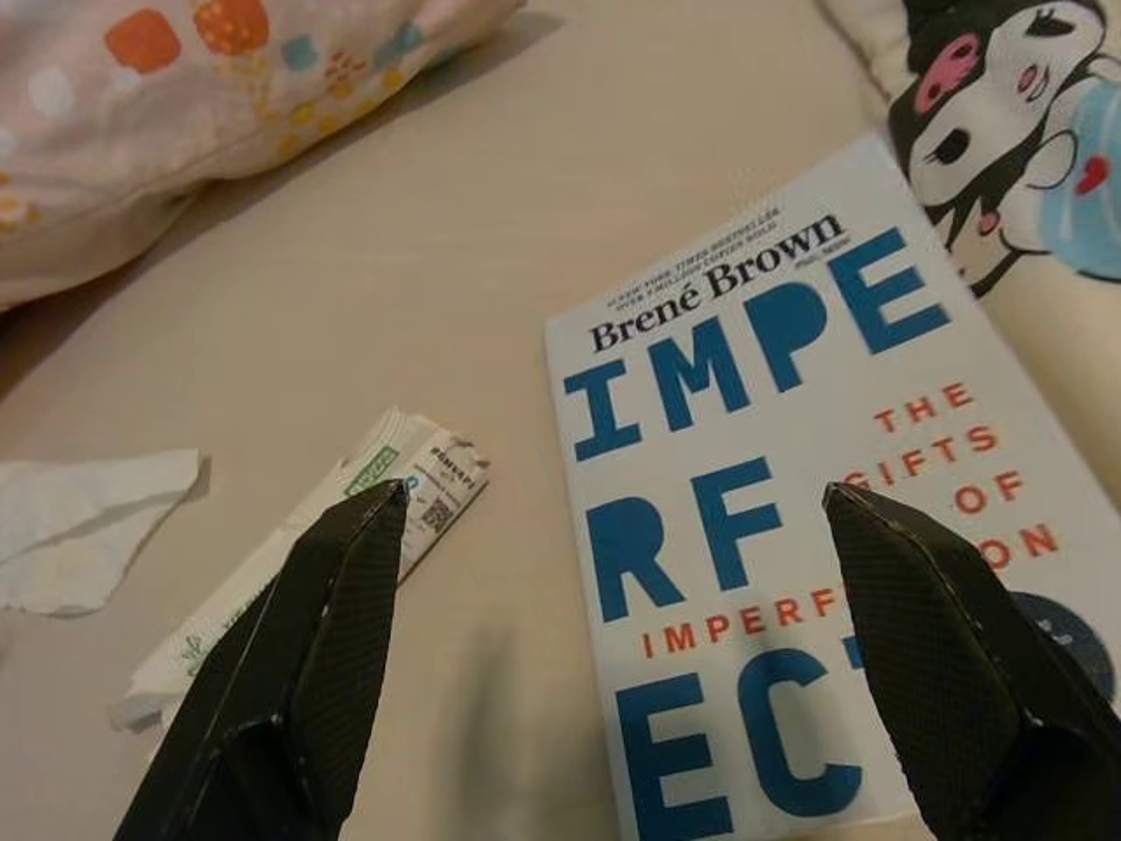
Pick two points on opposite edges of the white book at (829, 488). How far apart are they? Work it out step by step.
Actual size ≈ 14.2 cm
Edge pixels: (574, 528), (1074, 450)
Apparent size = √((1074 - 574)² + (528 - 450)²) = 506 px
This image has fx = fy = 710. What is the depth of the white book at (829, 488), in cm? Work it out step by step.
Distance = focal length × actual size / apparent size = 710 × 14.2 / 506 = 19.9 cm
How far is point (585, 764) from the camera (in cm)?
19.9
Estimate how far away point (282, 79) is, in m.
0.365
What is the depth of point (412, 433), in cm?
26.6
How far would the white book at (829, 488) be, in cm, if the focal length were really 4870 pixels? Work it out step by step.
Distance = focal length × actual size / apparent size = 4870 × 14.2 / 506 = 136.7 cm
